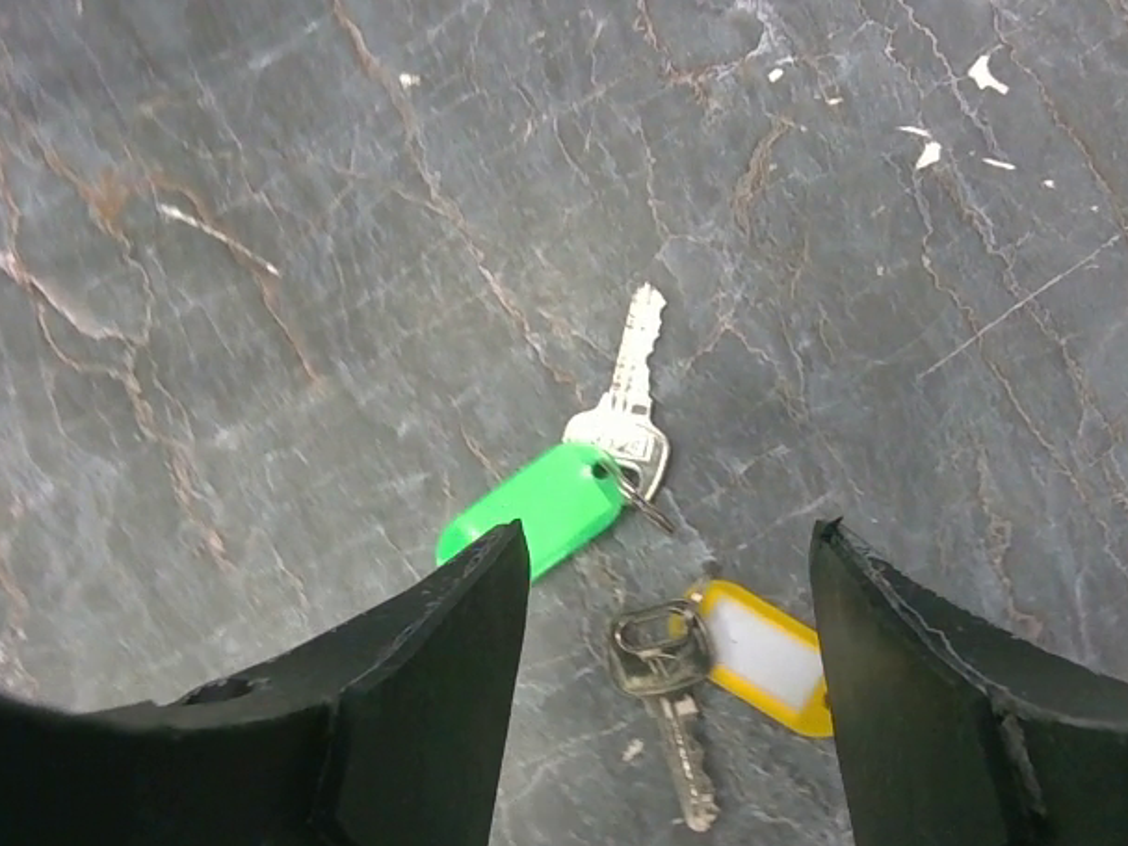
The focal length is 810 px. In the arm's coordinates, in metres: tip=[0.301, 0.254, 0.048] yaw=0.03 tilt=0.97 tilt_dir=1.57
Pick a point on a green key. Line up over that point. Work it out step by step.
Green key: at (562, 493)
Spot straight below the gripper: (661, 533)
Error right in the image ~ -0.023 m
Error up in the image ~ 0.009 m
Image right, in the arm's axes = (cos(yaw), sin(yaw)) = (cos(0.03), sin(0.03)) = (1.000, 0.030)
Image up, in the arm's axes = (-sin(yaw), cos(yaw)) = (-0.030, 1.000)
Move = error right * image right + error up * image up = -0.023 * (1.000, 0.030) + 0.009 * (-0.030, 1.000) = (-0.023, 0.008) m
New position = tip + move = (0.301, 0.254) + (-0.023, 0.008) = (0.278, 0.262) m
Distance to move = sqrt((-0.023)**2 + 0.008**2) = 0.024 m
Lined up to begin with (within 0.02 m)? 0.024 >= 0.02, so no
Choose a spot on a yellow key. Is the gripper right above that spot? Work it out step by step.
Yellow key: at (764, 642)
Spot straight below the gripper: (661, 533)
Error right in the image ~ 0.023 m
Error up in the image ~ -0.025 m
Image right, in the arm's axes = (cos(yaw), sin(yaw)) = (cos(0.03), sin(0.03)) = (1.000, 0.030)
Image up, in the arm's axes = (-sin(yaw), cos(yaw)) = (-0.030, 1.000)
Move = error right * image right + error up * image up = 0.023 * (1.000, 0.030) + (-0.025) * (-0.030, 1.000) = (0.024, -0.024) m
New position = tip + move = (0.301, 0.254) + (0.024, -0.024) = (0.325, 0.230) m
Distance to move = sqrt(0.024**2 + (-0.024)**2) = 0.034 m
Lined up (within 0.02 m)? 0.034 >= 0.02, so no
